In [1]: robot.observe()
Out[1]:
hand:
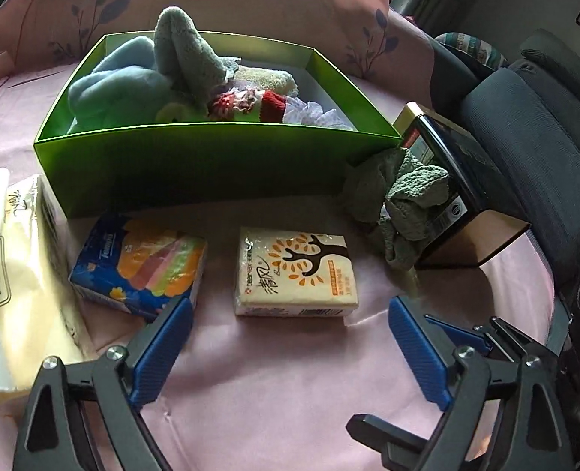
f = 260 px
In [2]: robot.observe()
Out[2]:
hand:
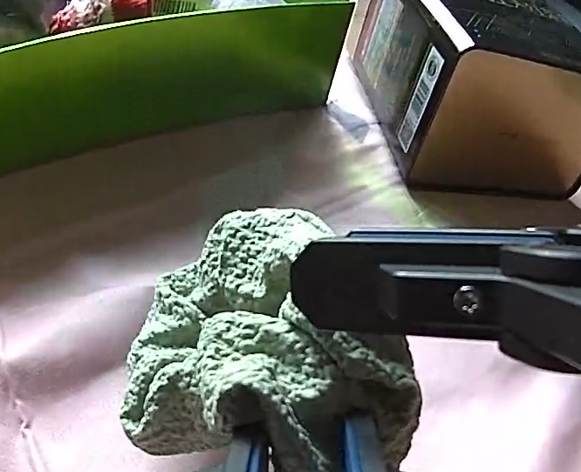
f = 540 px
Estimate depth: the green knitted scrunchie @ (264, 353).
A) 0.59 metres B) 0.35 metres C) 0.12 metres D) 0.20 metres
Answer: C
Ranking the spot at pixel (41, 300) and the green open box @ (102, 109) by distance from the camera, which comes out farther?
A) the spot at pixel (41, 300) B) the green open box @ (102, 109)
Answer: B
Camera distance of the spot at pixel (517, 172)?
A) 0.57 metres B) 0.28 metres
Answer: B
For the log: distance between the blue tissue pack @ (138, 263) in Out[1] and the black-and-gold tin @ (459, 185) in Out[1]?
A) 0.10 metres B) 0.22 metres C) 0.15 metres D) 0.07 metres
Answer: B
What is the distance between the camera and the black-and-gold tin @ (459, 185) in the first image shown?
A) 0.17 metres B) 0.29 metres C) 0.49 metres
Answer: A
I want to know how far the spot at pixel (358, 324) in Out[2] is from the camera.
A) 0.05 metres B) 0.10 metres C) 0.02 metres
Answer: B
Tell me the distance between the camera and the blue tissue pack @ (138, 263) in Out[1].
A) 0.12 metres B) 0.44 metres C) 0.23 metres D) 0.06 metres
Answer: A
